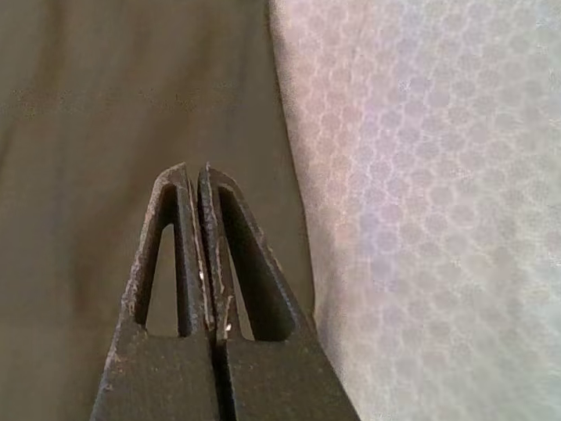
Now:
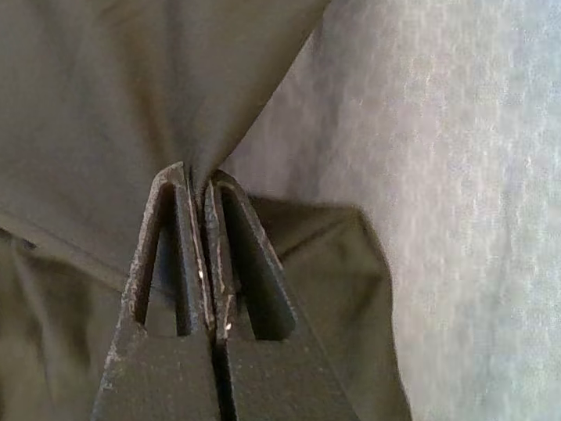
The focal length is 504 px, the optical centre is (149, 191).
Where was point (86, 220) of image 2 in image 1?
out of view
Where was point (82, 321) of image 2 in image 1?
out of view
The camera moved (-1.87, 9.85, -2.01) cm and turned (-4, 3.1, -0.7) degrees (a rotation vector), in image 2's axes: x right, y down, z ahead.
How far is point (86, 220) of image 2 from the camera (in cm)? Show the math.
In image 1: out of view, so can't triangulate
Depth by eye ≈ 17.1 cm
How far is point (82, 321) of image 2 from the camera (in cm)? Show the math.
In image 1: out of view, so can't triangulate
Depth by eye ≈ 18.1 cm
